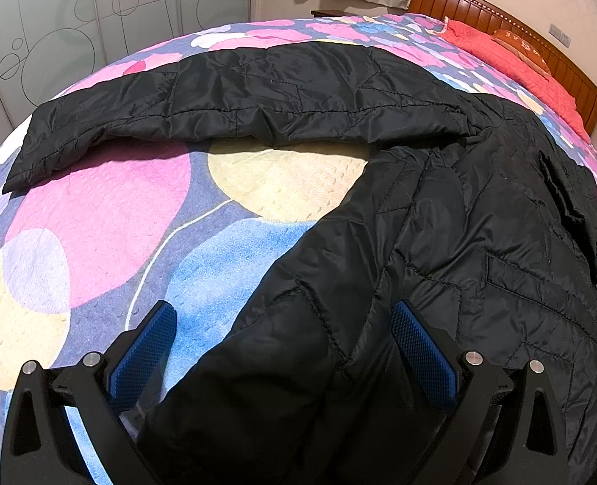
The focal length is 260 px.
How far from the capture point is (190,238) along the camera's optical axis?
117 millimetres

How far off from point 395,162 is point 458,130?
2.36 inches

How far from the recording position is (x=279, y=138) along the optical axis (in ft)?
0.487

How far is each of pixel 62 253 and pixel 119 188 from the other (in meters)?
0.053

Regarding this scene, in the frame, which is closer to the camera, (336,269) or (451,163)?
(336,269)

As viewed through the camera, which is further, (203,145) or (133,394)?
(203,145)

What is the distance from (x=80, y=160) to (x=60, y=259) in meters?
0.084

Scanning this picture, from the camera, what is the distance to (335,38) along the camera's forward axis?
0.359 meters

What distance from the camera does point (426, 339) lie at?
7.8cm

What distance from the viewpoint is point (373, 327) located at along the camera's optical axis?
9.7cm

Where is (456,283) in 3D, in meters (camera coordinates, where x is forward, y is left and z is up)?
(0.105, -0.074, -0.020)

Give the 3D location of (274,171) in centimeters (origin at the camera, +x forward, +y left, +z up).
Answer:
(14.6, 1.4, 4.1)

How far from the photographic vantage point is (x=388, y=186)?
0.128 m

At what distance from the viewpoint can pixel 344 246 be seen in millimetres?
105

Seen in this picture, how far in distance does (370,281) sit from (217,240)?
0.071 meters

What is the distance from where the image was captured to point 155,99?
0.141m

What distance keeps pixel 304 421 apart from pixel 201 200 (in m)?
0.114

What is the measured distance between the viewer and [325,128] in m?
0.149

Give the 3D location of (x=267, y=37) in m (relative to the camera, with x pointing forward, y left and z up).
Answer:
(0.308, 0.044, 0.314)

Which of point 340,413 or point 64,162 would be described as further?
point 64,162

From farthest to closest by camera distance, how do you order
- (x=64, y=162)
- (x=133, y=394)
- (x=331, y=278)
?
(x=64, y=162)
(x=331, y=278)
(x=133, y=394)

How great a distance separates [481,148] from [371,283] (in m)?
0.132

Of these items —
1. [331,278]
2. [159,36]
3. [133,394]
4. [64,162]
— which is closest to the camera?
[133,394]
